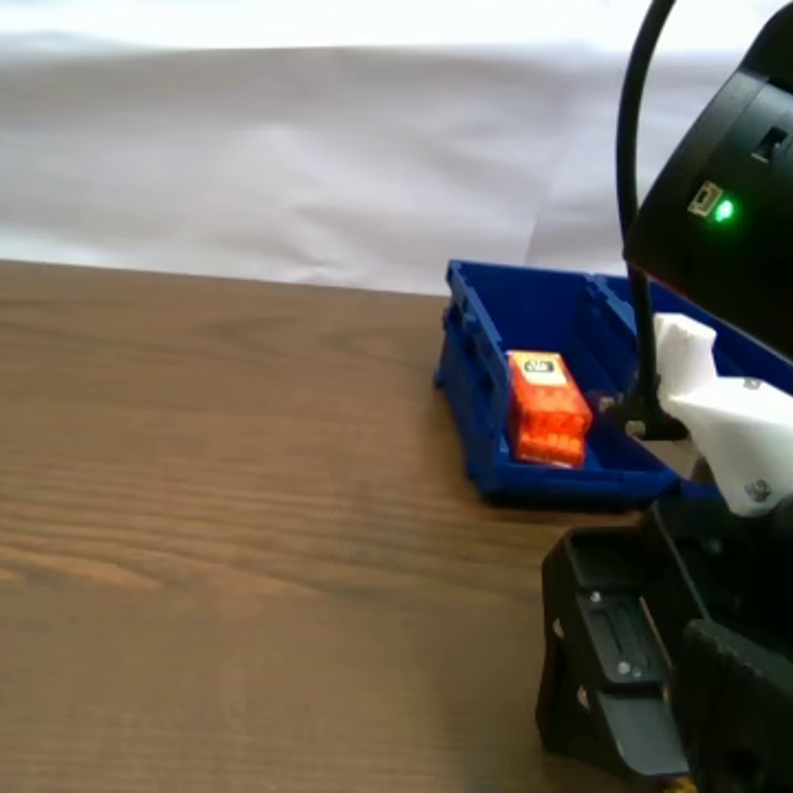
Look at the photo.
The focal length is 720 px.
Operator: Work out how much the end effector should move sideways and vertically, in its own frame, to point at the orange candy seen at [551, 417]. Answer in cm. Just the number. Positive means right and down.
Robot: 11.6, 11.5
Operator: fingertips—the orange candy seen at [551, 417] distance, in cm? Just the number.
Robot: 33.5
